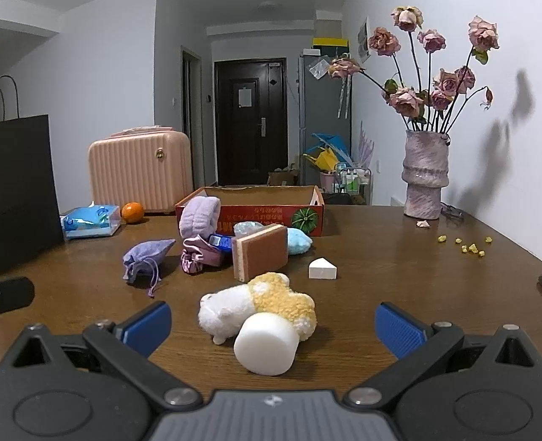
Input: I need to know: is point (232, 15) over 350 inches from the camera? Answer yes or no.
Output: no
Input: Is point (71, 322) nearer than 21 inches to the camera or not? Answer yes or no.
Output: yes
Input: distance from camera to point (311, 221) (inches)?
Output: 26.4 inches, roughly.
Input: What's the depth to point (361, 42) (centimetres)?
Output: It's 226.9 centimetres away.
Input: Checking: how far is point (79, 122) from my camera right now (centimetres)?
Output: Looks like 289.4 centimetres.
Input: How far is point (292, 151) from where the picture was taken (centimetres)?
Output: About 507.3 centimetres.
